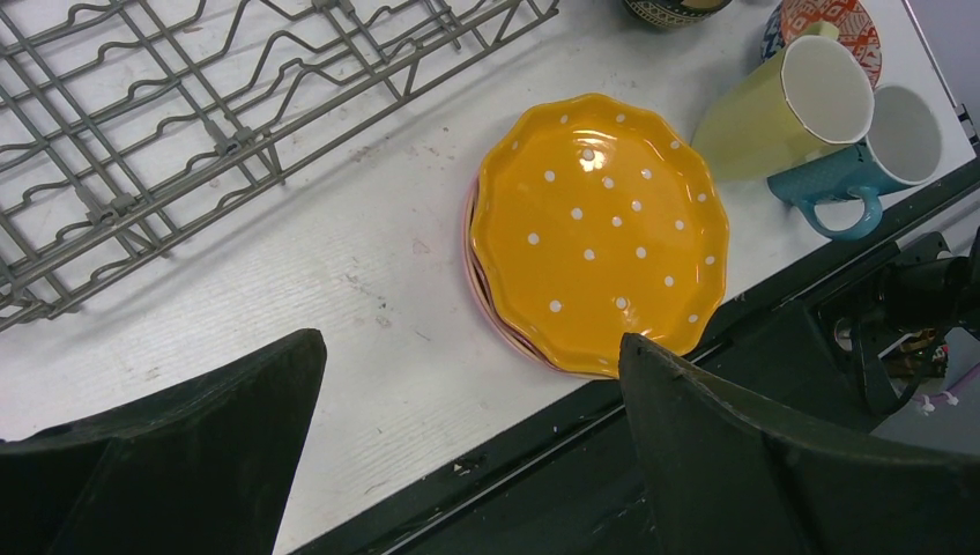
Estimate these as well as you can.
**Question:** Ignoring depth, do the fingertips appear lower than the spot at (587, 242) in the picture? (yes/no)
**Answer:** Yes.

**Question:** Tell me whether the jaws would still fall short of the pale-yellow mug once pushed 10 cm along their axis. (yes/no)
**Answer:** Yes

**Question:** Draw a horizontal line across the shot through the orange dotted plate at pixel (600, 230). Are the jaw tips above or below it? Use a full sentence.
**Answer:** The jaw tips appear below the orange dotted plate at pixel (600, 230) in the shot.

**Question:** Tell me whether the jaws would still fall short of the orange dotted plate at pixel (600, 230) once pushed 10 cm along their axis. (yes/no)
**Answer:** Yes

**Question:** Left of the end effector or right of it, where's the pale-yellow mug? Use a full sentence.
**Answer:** To center on the pale-yellow mug, the arm must translate right.

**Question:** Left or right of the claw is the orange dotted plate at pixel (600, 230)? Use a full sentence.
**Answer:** The lateral correction needed for the orange dotted plate at pixel (600, 230) is to the right.

